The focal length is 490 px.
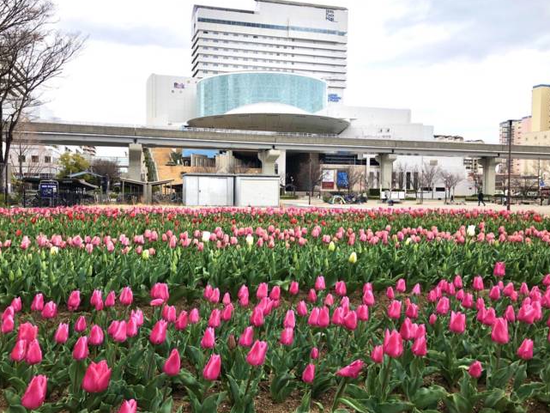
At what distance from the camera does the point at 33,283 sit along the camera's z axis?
14.7 ft

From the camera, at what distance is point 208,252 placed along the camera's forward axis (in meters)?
6.04

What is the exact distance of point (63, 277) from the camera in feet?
14.3

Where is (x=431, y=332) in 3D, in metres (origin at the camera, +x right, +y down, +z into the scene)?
(1.07, 0.86, 3.41)

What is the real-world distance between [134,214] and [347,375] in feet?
33.5

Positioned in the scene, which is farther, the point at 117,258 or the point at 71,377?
the point at 117,258

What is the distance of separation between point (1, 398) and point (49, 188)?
26.9 metres

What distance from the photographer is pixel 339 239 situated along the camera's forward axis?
7.86 metres

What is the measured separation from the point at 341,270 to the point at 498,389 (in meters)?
2.94

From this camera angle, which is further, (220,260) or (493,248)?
(493,248)

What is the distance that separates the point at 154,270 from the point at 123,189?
45.1 metres

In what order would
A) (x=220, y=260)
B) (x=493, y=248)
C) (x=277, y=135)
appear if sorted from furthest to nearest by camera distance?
(x=277, y=135) → (x=493, y=248) → (x=220, y=260)

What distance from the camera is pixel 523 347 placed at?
250 cm

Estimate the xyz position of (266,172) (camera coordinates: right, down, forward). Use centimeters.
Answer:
(-118, -470, 6784)

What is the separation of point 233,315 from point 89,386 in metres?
1.73

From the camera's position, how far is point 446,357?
9.60ft

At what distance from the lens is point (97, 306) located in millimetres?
3055

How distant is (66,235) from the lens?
7582 millimetres

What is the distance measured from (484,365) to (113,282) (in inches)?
122

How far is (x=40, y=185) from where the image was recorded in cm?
2733

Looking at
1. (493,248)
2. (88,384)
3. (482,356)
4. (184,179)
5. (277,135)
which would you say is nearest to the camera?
(88,384)

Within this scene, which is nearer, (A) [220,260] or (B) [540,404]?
(B) [540,404]

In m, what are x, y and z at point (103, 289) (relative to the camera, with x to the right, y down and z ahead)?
(-1.52, 0.74, 4.35)
